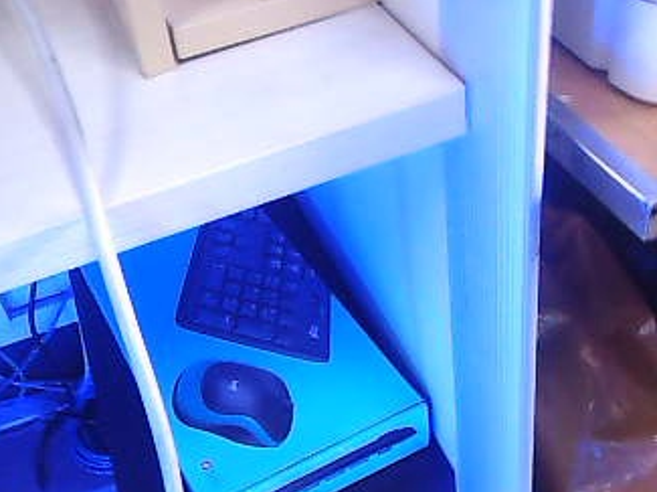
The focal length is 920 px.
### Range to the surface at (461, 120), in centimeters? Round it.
41 cm.

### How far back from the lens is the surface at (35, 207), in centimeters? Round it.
37 cm.

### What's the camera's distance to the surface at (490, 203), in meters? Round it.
0.43 m.

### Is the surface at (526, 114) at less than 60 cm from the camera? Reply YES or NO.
YES.

